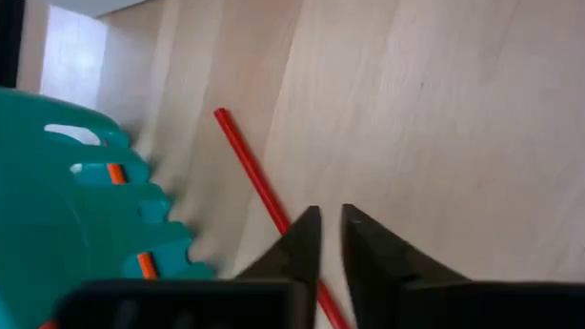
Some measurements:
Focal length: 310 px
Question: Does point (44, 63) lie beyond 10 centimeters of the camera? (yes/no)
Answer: yes

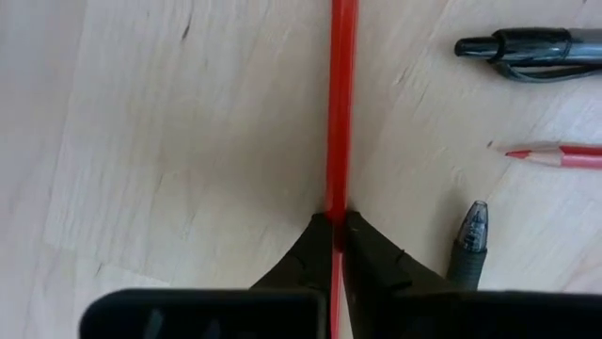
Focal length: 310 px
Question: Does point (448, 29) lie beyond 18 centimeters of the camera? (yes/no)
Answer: no

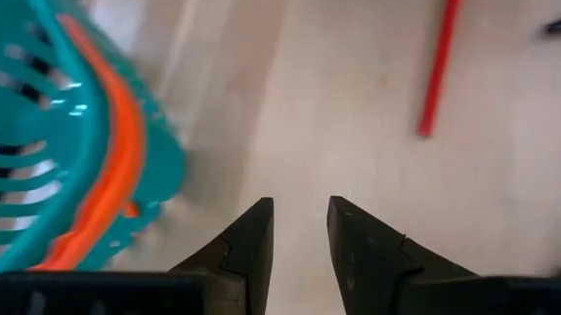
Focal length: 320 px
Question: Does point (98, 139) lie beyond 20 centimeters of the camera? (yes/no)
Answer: no

